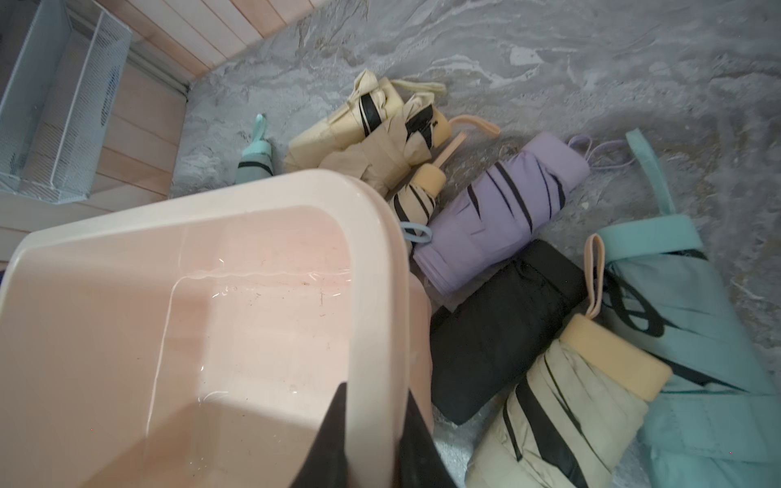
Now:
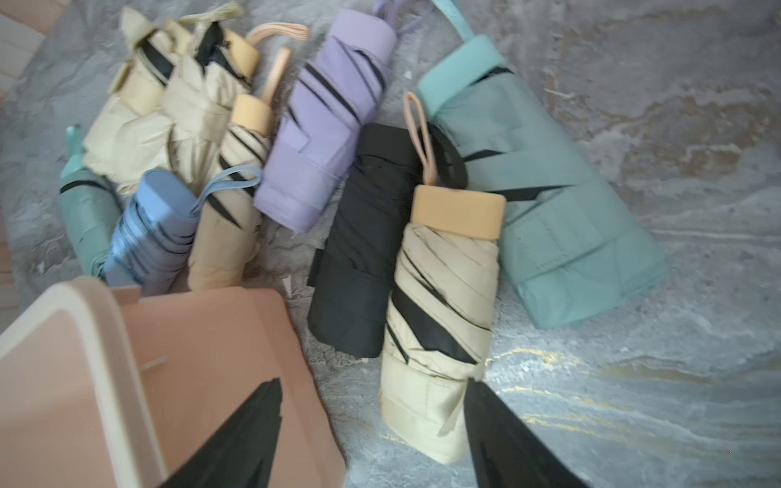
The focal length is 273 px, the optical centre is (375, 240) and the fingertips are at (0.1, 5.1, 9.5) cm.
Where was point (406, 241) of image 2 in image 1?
[551, 356]
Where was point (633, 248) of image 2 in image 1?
out of view
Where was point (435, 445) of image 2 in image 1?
out of view
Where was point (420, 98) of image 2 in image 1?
[605, 242]
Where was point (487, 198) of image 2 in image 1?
[654, 362]
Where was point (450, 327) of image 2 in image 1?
[578, 454]
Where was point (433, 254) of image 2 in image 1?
[580, 383]
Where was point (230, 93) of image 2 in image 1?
[418, 156]
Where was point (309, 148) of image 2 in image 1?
[481, 234]
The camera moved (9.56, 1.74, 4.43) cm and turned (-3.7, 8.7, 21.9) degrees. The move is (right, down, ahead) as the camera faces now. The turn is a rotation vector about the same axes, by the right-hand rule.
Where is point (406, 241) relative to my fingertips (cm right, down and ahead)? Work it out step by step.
Match in image 1: (551, 356)
Lens distortion: small
Corrected for the turn = (551, 356) rotated by (3.7, -8.7, -21.9) degrees = (519, 269)
Disparity in x = 519 - 406 = 113 px
Pixels from centre = 519 - 375 = 144 px
Depth = (focal length * move right - pixels from centre * move ahead) / disparity = (273 * 9.56 - 144 * 4.43) / 113 = (2609.88 - 637.92) / 113 = 1971.96 / 113 = 17.5 cm
Right of the camera = (x - centre x) * depth / focal length = (406 - 375) * 17.5 / 273 = 2.0 cm
Down from the camera = (y - centre y) * depth / focal length = (241 - 240) * 17.5 / 273 = 0.1 cm
From the fingertips = (right, down, depth) - fingertips = (2.0, 0.1, 17.5) - (0.1, 5.1, 9.5) = (1.9, -5.0, 8.0) cm
Between the fingers? no
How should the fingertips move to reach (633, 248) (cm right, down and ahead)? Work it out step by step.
Match in image 1: out of view, so can't triangulate
Depth ~ 14.1 cm
Right of the camera = (x - centre x) * depth / focal length = (633 - 375) * 14.1 / 273 = 13.3 cm
Down from the camera = (y - centre y) * depth / focal length = (248 - 240) * 14.1 / 273 = 0.4 cm
From the fingertips = (right, down, depth) - fingertips = (13.3, 0.4, 14.1) - (0.1, 5.1, 9.5) = (13.2, -4.7, 4.6) cm
Between the fingers? no
